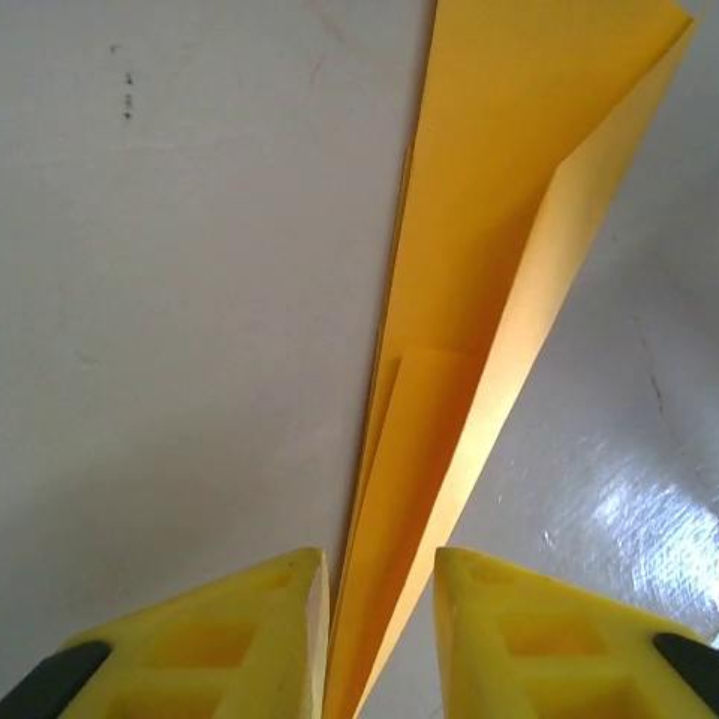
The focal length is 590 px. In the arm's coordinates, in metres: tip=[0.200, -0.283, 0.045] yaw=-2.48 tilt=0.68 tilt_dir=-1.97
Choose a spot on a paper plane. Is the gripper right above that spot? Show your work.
Paper plane: at (490, 270)
Where the gripper would land: (297, 519)
Offset right in the picture ≈ 0.047 m
Offset up in the picture ≈ 0.048 m
Picture right, in the arm's axes = (cos(yaw), sin(yaw)) = (cos(-2.48), sin(-2.48)) = (-0.789, -0.614)
Picture up, in the arm's axes = (-sin(yaw), cos(yaw)) = (0.614, -0.789)
Move = offset right * picture right + offset up * picture up = 0.047 * (-0.789, -0.614) + 0.048 * (0.614, -0.789) = (-0.008, -0.067) m
New position = tip + move = (0.200, -0.283) + (-0.008, -0.067) = (0.192, -0.350) m
Length of the move = sqrt((-0.008)^2 + (-0.067)^2) = 0.067 m
Lined up (within 0.02 m)? 0.067 >= 0.02, so no
